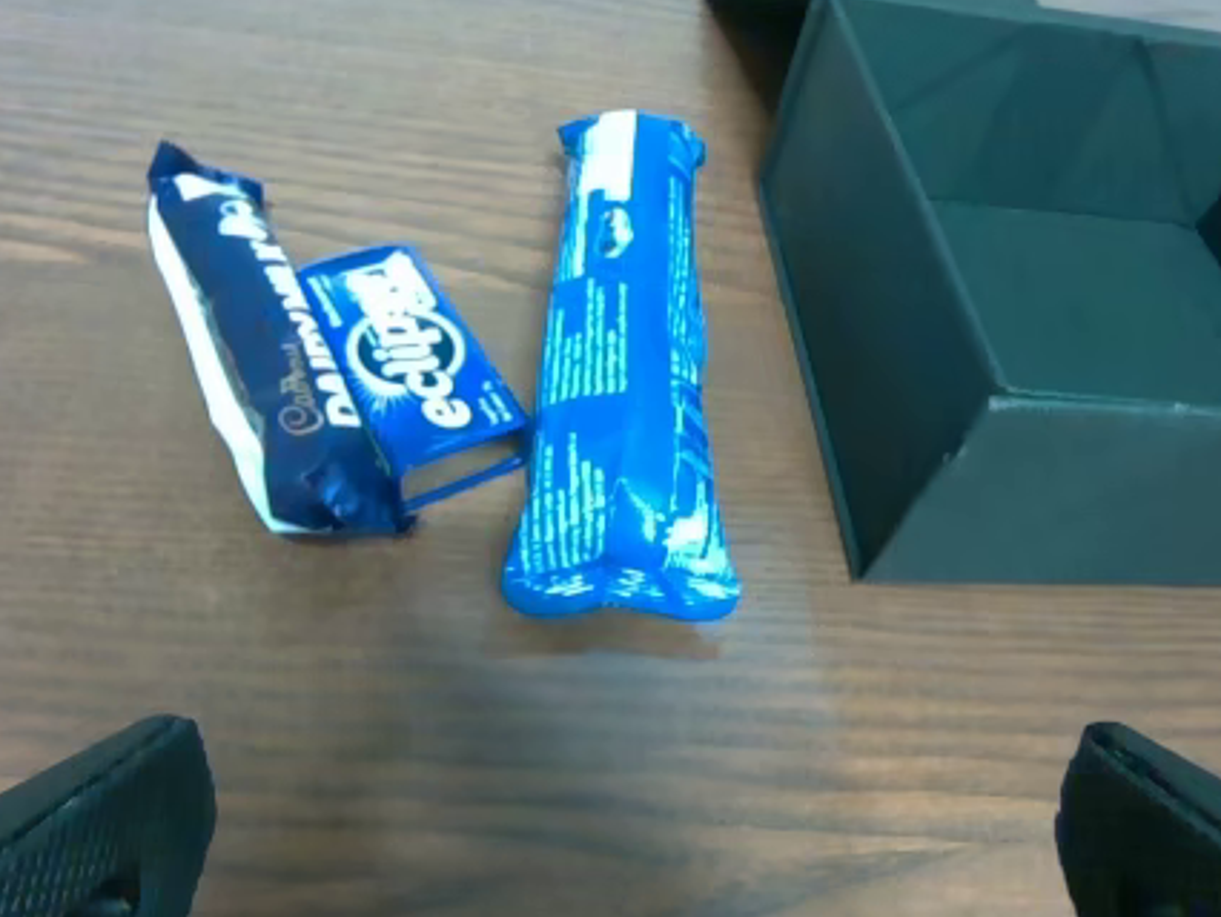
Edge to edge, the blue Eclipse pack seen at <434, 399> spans 3.6 centimetres.
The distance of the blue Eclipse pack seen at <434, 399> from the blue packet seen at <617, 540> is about 6.4 centimetres.
